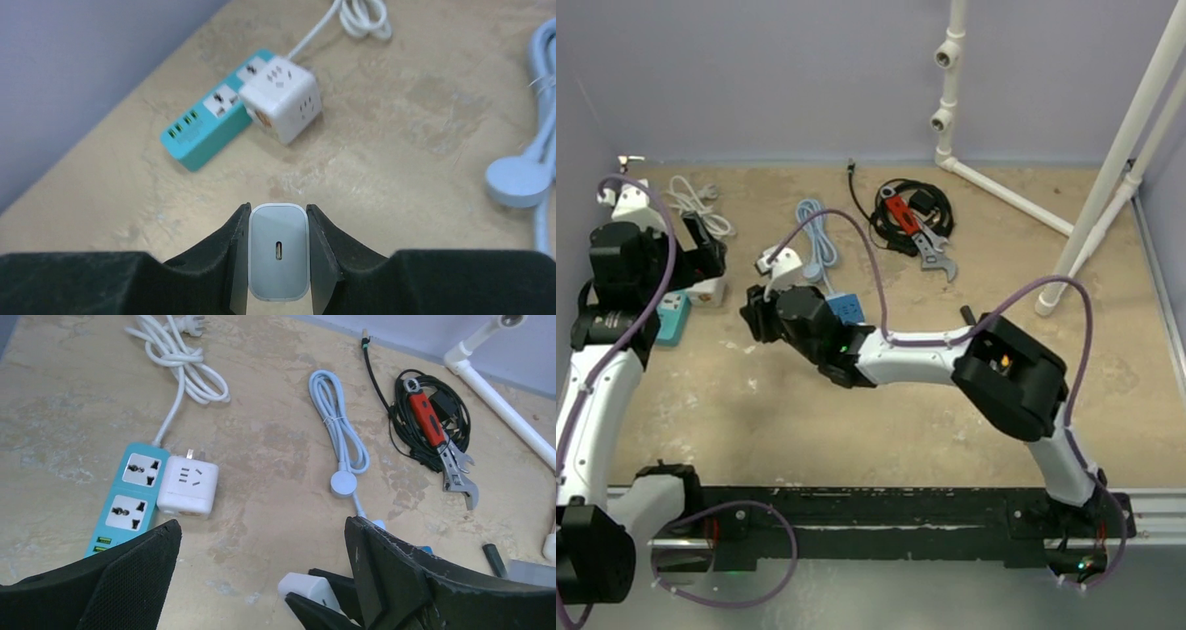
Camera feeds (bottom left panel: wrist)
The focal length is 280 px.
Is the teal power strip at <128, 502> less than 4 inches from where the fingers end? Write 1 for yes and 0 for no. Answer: 0
